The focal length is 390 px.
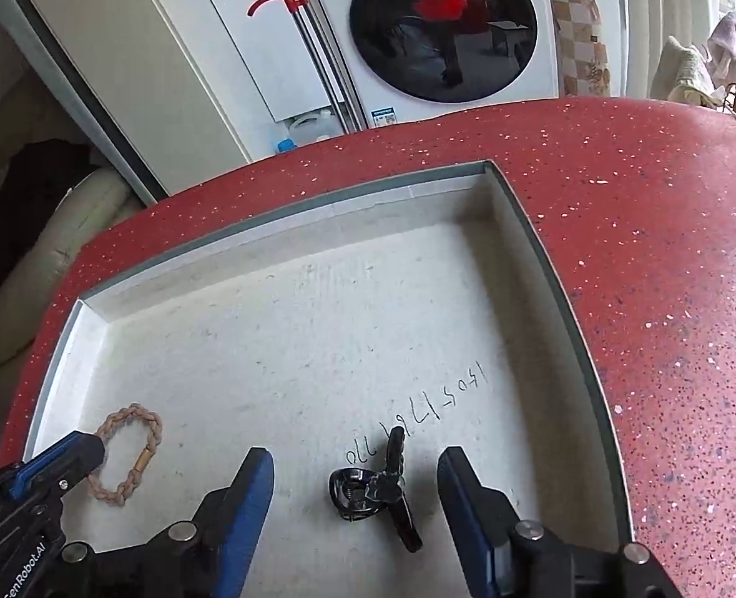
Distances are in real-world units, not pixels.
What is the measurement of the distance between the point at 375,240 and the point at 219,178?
214mm

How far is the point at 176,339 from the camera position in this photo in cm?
21.2

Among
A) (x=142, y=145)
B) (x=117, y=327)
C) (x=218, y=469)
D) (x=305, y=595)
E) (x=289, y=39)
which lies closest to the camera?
(x=305, y=595)

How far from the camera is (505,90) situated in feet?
3.154

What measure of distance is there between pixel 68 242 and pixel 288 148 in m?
0.636

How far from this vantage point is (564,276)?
16.8 centimetres

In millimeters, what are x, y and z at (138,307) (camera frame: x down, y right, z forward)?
(1, -163, 241)

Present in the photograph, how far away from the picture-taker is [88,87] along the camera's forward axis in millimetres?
632

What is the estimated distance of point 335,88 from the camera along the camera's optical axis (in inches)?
32.18

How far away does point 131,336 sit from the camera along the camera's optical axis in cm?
23.1

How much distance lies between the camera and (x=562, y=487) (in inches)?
4.29

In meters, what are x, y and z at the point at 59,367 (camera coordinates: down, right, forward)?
(0.037, -0.208, 0.195)

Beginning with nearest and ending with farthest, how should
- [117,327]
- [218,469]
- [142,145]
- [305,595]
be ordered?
1. [305,595]
2. [218,469]
3. [117,327]
4. [142,145]

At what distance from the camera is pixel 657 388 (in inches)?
4.81

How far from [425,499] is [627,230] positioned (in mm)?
174

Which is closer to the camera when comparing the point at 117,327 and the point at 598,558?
the point at 598,558

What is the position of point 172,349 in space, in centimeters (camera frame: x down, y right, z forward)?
(2.7, -11.7, 20.7)

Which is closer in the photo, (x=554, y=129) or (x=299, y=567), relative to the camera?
(x=299, y=567)

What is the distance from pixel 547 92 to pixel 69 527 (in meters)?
1.326

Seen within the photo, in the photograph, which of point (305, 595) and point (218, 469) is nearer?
point (305, 595)

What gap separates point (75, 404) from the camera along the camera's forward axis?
199mm

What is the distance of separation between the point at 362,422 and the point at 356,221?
0.109 m

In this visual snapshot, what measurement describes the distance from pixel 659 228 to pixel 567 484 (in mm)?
156
